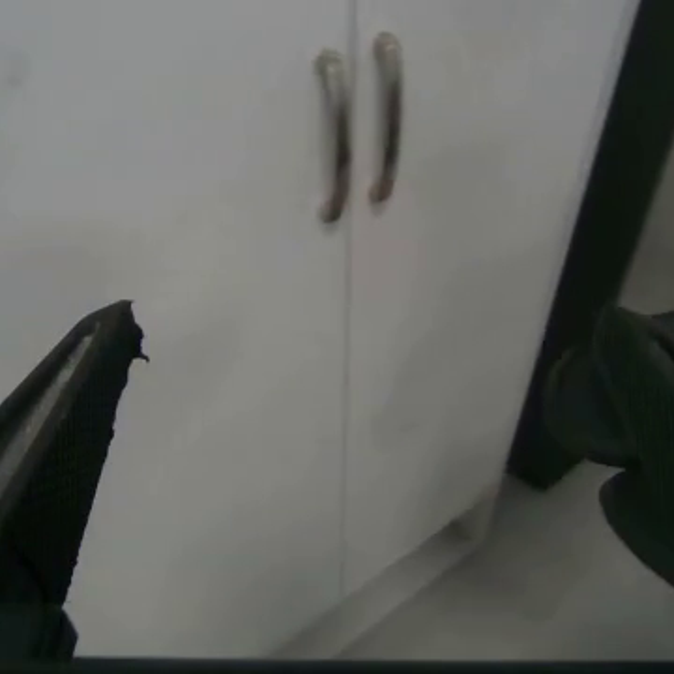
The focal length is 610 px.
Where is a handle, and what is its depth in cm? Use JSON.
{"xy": [328, 64], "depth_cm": 21.0}
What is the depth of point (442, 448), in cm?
41.3
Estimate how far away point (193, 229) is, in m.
0.203
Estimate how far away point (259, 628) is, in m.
0.371
